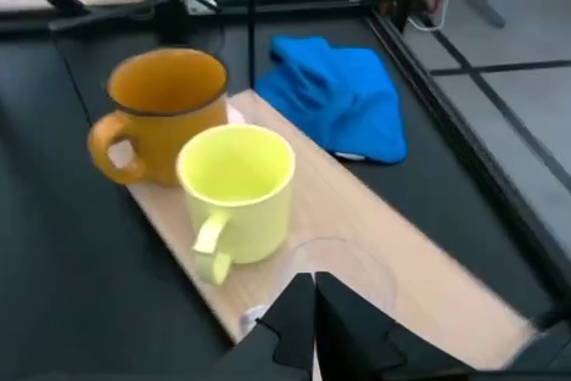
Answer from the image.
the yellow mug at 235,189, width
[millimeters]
Approximately 76 mm.
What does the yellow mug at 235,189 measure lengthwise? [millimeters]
Approximately 113 mm.
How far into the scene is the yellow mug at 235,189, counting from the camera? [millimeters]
Roughly 344 mm from the viewpoint.
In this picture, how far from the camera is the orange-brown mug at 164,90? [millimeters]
Somewhere near 379 mm.
